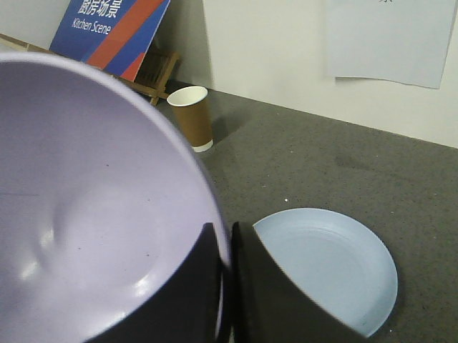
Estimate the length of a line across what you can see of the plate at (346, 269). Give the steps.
Real size ~ 20.6 cm
Edge pixels: (277, 213), (393, 307)
Apparent size = sqrt((393 - 277)**2 + (307 - 213)**2) = 149 px
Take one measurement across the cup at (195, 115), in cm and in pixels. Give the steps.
Real size ~ 14.5 cm
Edge pixels: (183, 88), (210, 146)
Apparent size = sqrt((210 - 183)**2 + (146 - 88)**2) = 64 px
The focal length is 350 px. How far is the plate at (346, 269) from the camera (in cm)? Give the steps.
Depth = focal length * real size / apparent size = 350 * 20.6 / 149 = 48.4 cm
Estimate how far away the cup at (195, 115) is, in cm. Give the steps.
Depth = focal length * real size / apparent size = 350 * 14.5 / 64 = 79.3 cm
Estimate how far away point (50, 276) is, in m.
0.157
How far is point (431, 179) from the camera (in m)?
0.613
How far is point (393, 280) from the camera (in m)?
0.448
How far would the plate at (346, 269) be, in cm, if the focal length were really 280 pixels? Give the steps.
Depth = focal length * real size / apparent size = 280 * 20.6 / 149 = 38.7 cm
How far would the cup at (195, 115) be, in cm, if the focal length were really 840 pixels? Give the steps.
Depth = focal length * real size / apparent size = 840 * 14.5 / 64 = 190.3 cm
